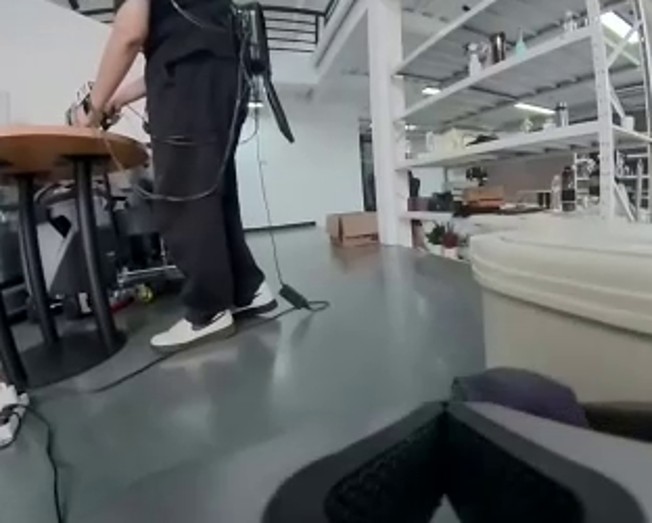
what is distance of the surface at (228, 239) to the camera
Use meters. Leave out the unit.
1.27

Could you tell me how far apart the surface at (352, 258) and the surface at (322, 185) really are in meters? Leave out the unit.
3.83

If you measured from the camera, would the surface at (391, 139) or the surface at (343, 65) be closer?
surface at (391, 139)

